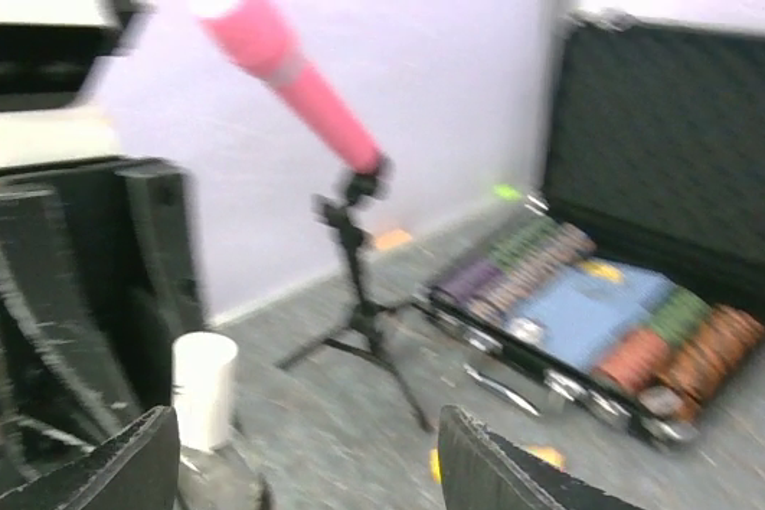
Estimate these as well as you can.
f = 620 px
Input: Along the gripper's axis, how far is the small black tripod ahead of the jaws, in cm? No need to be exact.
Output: around 36 cm
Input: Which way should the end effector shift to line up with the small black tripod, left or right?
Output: right
